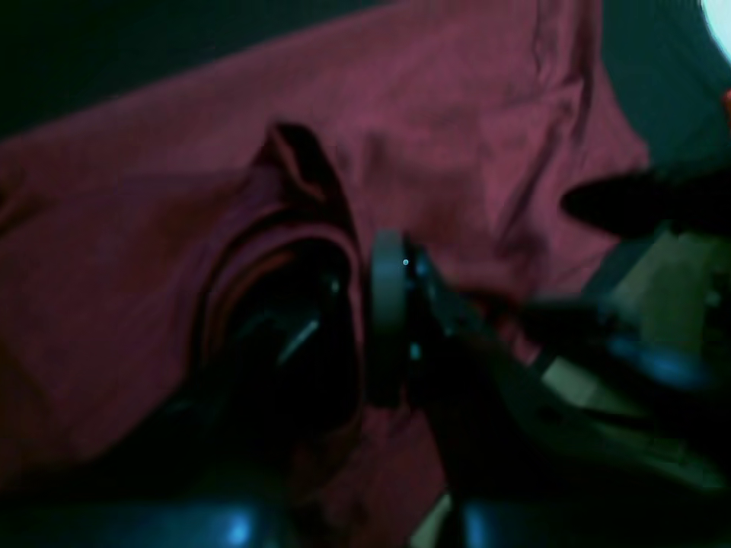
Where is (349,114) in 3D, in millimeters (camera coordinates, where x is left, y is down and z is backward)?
(7, -76, -198)

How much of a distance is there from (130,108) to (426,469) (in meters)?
0.199

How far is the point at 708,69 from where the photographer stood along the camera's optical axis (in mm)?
432

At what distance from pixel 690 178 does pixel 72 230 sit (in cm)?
25.0

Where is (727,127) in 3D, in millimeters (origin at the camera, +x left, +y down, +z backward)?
(-403, -163, -451)

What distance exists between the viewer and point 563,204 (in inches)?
8.53

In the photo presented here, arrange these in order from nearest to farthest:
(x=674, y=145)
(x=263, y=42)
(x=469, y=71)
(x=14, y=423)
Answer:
(x=14, y=423), (x=263, y=42), (x=469, y=71), (x=674, y=145)

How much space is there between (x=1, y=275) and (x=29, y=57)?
73 mm

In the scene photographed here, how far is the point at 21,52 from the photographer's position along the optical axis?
0.451 feet

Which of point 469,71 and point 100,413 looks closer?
point 100,413

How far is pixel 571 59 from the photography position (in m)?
0.289

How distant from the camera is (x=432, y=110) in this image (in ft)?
0.731

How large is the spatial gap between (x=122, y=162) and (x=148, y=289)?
0.048 meters

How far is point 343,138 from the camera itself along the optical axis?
0.196 m

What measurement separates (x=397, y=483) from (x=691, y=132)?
1.453 ft

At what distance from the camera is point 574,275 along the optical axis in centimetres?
26.8

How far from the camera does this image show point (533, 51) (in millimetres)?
268

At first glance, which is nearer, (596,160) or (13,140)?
(13,140)

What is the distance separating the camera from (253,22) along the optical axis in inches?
6.98

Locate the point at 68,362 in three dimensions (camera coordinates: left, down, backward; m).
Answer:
(0.101, 0.030, -0.140)

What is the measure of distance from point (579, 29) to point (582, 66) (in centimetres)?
2.8

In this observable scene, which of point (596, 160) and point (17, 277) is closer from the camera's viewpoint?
point (17, 277)

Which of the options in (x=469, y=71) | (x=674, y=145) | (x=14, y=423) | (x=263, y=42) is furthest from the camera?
(x=674, y=145)
